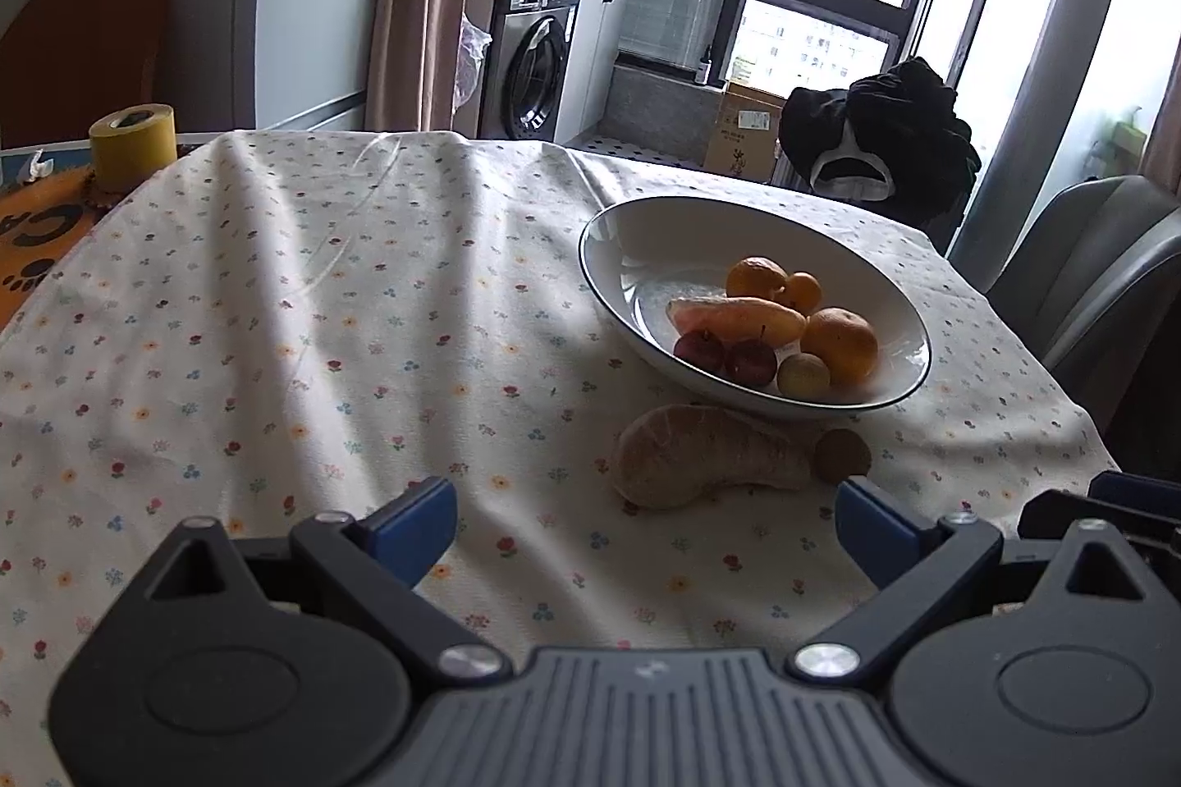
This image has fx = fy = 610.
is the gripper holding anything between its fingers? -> no, the gripper is open and empty.
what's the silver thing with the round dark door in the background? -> it's a front-loading washing machine.
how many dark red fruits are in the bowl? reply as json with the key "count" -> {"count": 2}
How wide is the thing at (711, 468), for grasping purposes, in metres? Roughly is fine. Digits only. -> 0.04
